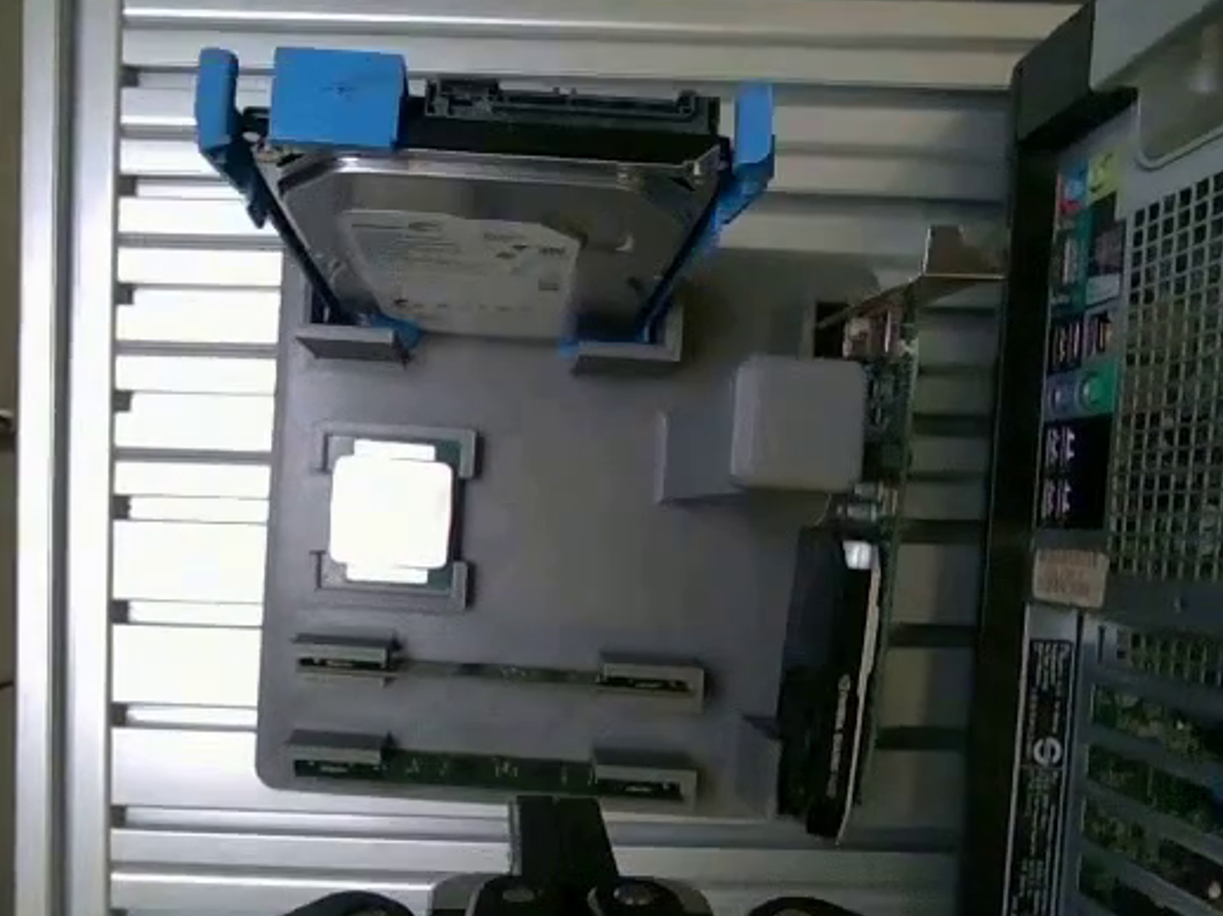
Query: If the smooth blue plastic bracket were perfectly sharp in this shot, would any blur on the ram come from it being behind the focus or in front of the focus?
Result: behind the focus
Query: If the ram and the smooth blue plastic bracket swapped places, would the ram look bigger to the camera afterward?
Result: yes
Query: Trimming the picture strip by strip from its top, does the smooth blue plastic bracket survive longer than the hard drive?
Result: no
